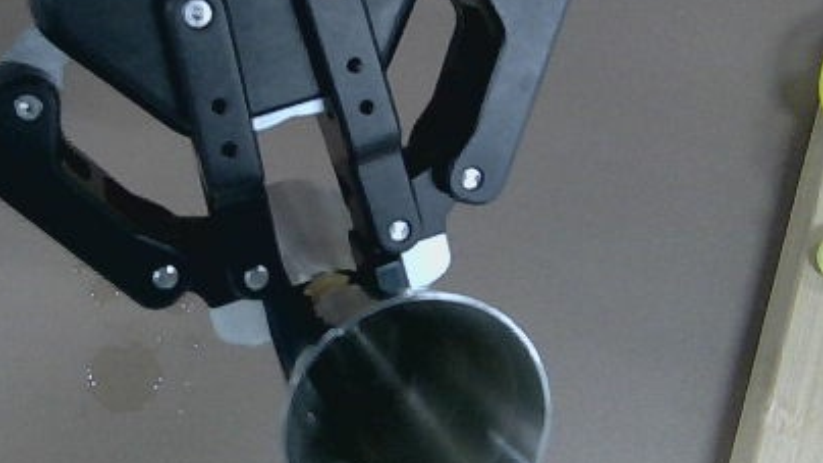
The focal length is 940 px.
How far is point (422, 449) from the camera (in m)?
0.184
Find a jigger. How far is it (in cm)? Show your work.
Pixel: (418, 410)
Endpoints: (289, 403), (546, 429)
Span in the image = sqrt((546 - 289)^2 + (429 - 403)^2) = 258 px
Real span ≈ 4.6 cm
Depth = focal length * real span / span in the image = 940 * 4.6 / 258 = 16.8 cm
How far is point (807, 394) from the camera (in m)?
0.409
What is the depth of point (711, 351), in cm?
42.4
